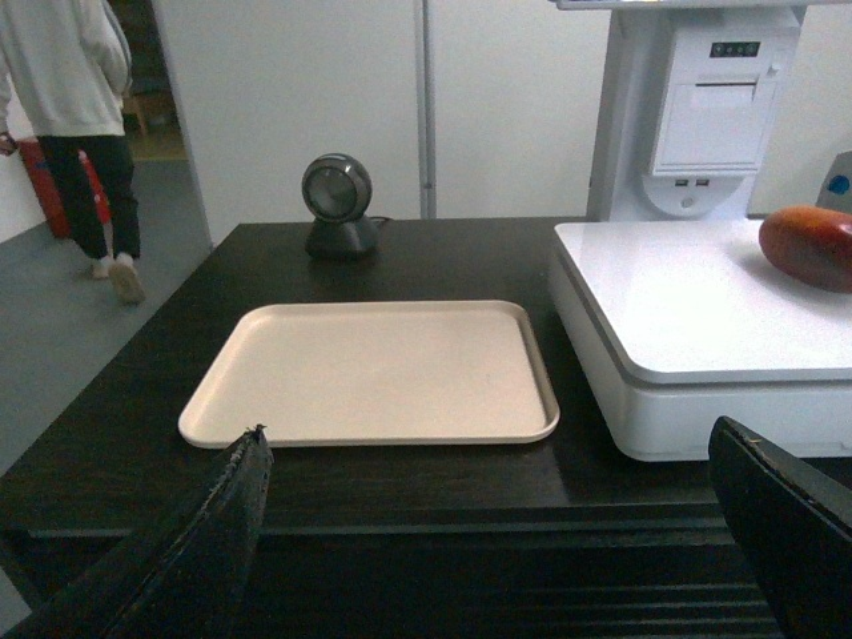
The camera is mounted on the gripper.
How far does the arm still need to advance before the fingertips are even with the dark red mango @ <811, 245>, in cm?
31 cm more.
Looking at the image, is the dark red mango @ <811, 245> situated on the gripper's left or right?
Right, no doubt.
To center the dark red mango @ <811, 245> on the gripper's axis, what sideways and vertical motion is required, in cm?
The gripper should go 28 cm right and 8 cm down.
